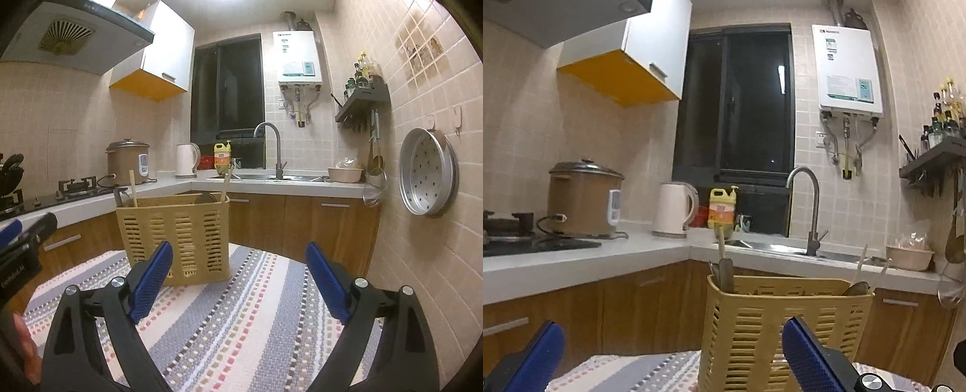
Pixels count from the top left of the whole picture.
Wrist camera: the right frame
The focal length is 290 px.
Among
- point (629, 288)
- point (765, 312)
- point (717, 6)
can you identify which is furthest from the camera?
point (717, 6)

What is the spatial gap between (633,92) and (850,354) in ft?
4.577

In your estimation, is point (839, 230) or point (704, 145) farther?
point (704, 145)

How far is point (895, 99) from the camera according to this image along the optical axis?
1.253m

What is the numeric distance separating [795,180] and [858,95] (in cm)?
57.6

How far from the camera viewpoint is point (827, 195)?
4.763 feet

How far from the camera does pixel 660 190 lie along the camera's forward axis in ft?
4.128

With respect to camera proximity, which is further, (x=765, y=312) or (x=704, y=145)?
(x=704, y=145)

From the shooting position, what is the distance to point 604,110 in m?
1.355

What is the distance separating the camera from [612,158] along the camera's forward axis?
144.4 centimetres

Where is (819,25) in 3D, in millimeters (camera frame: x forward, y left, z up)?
(1404, -570, 979)

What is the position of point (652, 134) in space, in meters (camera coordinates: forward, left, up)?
(1.470, 0.364, 0.325)

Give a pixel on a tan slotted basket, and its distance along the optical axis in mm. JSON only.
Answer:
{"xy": [748, 349], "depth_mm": 242}

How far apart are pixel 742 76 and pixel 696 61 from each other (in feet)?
1.150

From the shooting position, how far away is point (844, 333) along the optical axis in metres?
0.270

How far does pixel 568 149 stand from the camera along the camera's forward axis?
1.134 metres

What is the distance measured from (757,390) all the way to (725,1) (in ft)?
6.749

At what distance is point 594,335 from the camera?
0.533m
